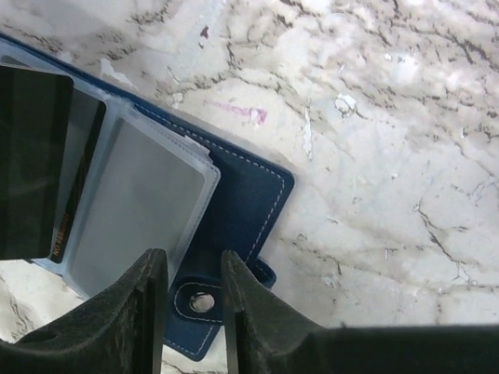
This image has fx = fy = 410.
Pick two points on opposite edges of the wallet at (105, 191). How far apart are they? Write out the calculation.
Real size: about 9.2 cm
Edges: (62, 276), (151, 102)
Apparent size = sqrt((151 - 62)^2 + (276 - 102)^2) = 195 px
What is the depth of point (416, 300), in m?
0.17
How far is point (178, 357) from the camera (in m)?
0.21
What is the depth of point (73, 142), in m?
0.17
